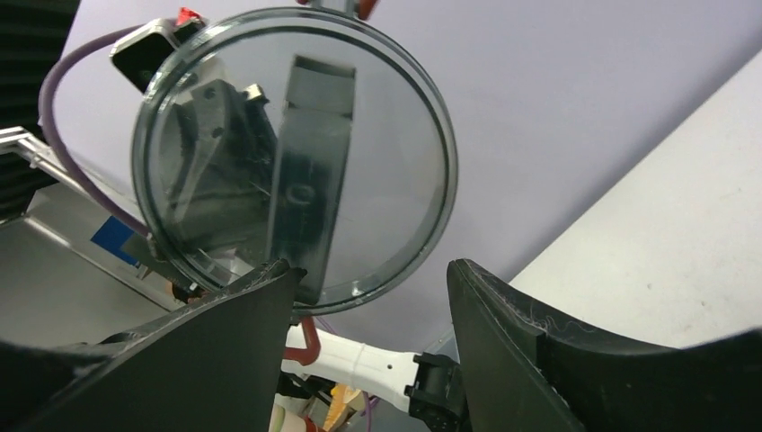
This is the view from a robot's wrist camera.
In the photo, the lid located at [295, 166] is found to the left of the gripper.
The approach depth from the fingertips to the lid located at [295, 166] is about 1.1 inches.
